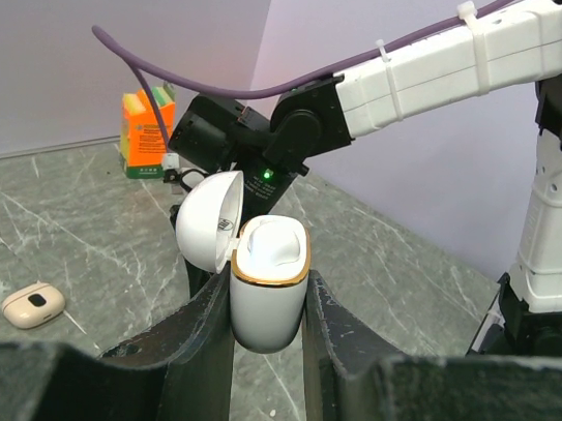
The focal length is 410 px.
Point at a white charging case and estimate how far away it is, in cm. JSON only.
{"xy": [268, 254], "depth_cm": 11.4}
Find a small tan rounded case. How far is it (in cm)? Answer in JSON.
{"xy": [34, 304], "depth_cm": 41.3}
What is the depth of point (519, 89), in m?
0.67
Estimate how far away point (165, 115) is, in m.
0.65
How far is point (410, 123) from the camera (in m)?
0.80
